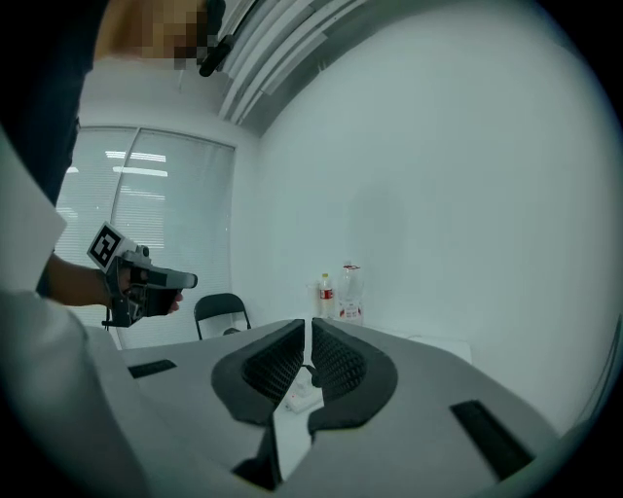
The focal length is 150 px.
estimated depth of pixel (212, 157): 121 cm
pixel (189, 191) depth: 108 cm
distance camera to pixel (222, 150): 128 cm
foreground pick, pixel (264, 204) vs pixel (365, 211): pixel (365, 211)
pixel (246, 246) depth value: 140 cm
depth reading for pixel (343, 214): 69 cm
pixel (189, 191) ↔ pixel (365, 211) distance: 149 cm
